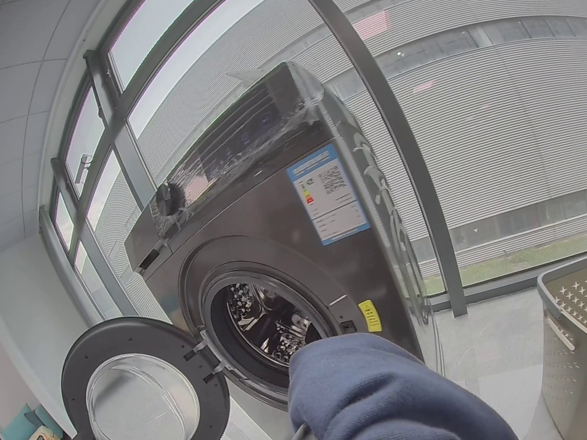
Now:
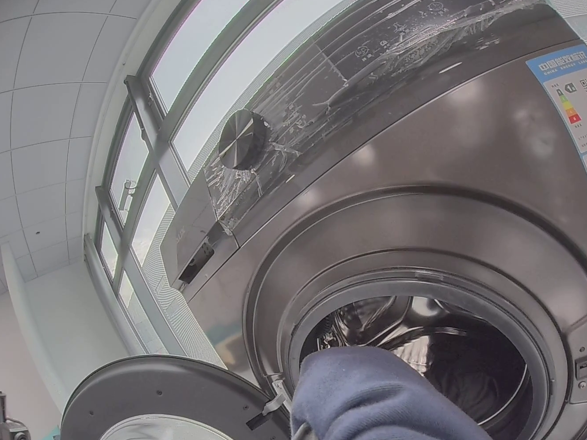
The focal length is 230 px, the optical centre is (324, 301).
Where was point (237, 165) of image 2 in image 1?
[166, 214]
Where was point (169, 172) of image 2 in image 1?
[123, 147]
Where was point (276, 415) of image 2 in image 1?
[202, 352]
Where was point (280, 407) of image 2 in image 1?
[205, 347]
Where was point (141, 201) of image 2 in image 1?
[97, 175]
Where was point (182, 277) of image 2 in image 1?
[141, 265]
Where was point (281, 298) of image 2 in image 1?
[197, 281]
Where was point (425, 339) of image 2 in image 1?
hidden
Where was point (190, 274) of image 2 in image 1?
[145, 264]
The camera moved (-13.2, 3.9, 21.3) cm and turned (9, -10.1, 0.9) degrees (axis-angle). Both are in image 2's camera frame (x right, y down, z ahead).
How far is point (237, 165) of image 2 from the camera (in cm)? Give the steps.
In image 1: (166, 214)
Lens distortion: too large to triangulate
Depth ~ 19.3 cm
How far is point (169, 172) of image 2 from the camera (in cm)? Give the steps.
In image 1: (123, 147)
Lens distortion: too large to triangulate
Depth ~ 131.9 cm
